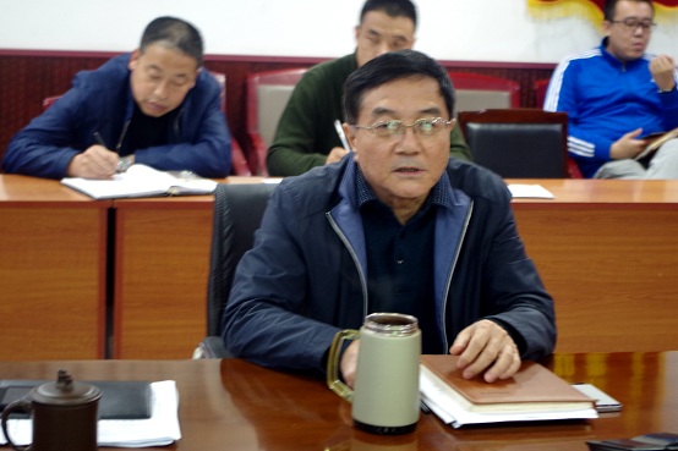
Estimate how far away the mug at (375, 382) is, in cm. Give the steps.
Edge pixels: (375, 312), (375, 433)
Actual size ≈ 16.6 cm
Apparent size = 433 − 312 = 121 px
Focal length ≈ 1540 px
Distance from the camera = focal length × actual size ÷ apparent size = 1540 × 16.6 ÷ 121 = 211.3 cm
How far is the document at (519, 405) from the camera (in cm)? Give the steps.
Edge pixels: (420, 397), (592, 399)
Actual size ≈ 25.4 cm
Apparent size = √((592 − 420)² + (399 − 397)²) = 172 px
Distance from the camera = focal length × actual size ÷ apparent size = 1540 × 25.4 ÷ 172 = 227.4 cm
